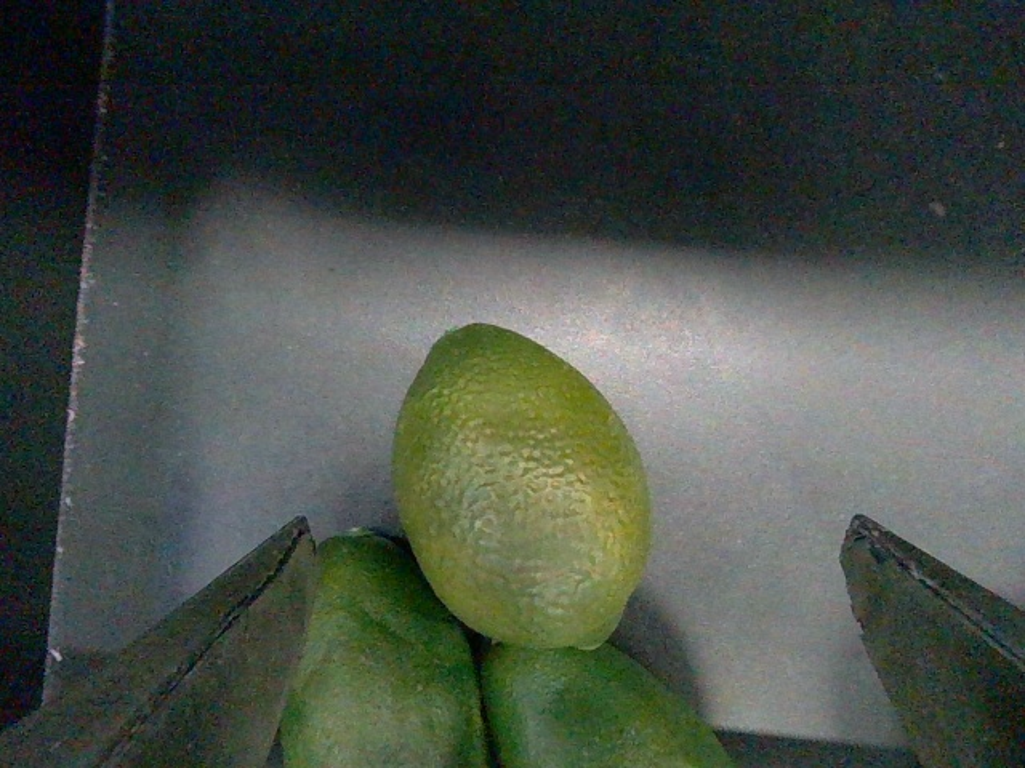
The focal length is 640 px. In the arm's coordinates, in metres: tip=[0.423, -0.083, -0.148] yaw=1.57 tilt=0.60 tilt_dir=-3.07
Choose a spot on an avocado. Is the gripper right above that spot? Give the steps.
Avocado: at (521, 482)
Spot straight below the gripper: (556, 508)
Offset right in the image: about -0.007 m
Offset up in the image: about 0.006 m
Image right, in the arm's axes = (cos(yaw), sin(yaw)) = (cos(1.57), sin(1.57)) = (0.001, 1.000)
Image up, in the arm's axes = (-sin(yaw), cos(yaw)) = (-1.000, 0.001)
Move = offset right * image right + offset up * image up = -0.007 * (0.001, 1.000) + 0.006 * (-1.000, 0.001) = (-0.006, -0.007) m
Goal = tip + move = (0.423, -0.083) + (-0.006, -0.007) = (0.417, -0.090) m
Distance to move = sqrt((-0.006)^2 + (-0.007)^2) = 0.009 m
Lined up (within 0.02 m)? 0.009 < 0.02, so yes
